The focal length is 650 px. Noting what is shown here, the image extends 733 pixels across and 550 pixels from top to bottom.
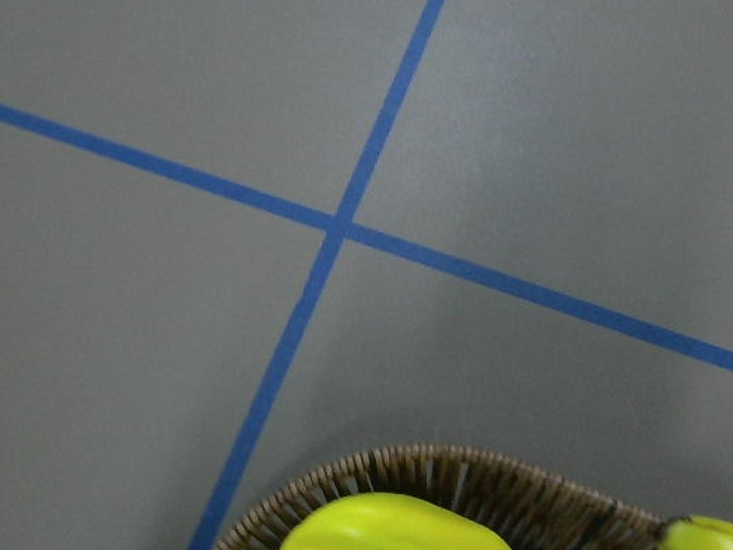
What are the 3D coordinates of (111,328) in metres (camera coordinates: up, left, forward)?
(-0.027, 0.131, 0.334)

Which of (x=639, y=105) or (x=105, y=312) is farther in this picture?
(x=639, y=105)

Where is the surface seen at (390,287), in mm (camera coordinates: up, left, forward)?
(-7, -13, 340)

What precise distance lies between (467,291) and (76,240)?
0.211m

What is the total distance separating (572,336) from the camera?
33.3 cm

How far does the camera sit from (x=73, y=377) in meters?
0.327

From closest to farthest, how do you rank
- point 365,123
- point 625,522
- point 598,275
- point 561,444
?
point 625,522, point 561,444, point 598,275, point 365,123

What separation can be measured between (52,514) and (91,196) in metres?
0.163

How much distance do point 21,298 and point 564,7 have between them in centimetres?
35.2

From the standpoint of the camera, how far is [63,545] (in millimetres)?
305

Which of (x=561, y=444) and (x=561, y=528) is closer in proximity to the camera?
(x=561, y=528)

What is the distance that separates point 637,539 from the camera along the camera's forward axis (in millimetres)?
268

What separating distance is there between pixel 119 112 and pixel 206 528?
0.231 m

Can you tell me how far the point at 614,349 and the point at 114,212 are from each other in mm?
276

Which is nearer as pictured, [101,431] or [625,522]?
[625,522]

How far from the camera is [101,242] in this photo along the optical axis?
0.347m

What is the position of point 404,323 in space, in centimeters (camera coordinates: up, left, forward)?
(-2.5, -2.0, 33.5)

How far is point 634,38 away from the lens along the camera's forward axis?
38.5 cm

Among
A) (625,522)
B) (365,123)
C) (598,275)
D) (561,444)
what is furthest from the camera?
(365,123)

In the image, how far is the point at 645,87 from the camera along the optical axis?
37.5 cm

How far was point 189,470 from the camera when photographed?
31.4cm

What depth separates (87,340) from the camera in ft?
1.090

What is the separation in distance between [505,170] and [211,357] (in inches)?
7.42
